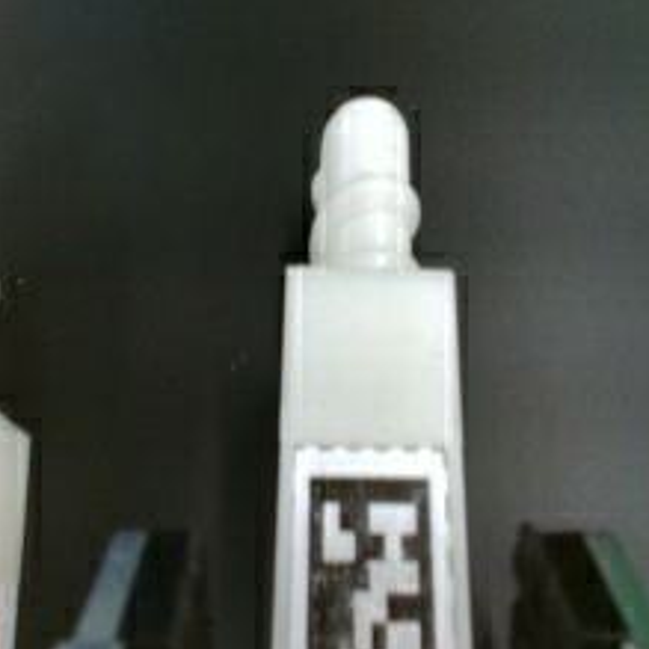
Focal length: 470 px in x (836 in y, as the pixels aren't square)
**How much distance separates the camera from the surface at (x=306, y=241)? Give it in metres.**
It's 0.121 metres away.

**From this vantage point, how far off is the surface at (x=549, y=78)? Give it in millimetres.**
It's roughly 131 millimetres from the lens.

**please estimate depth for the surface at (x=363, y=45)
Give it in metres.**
Around 0.134 metres.

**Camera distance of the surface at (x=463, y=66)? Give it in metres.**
About 0.132 metres from the camera.

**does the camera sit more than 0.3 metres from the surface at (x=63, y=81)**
No.

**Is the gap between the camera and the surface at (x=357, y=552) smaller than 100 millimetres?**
Yes.

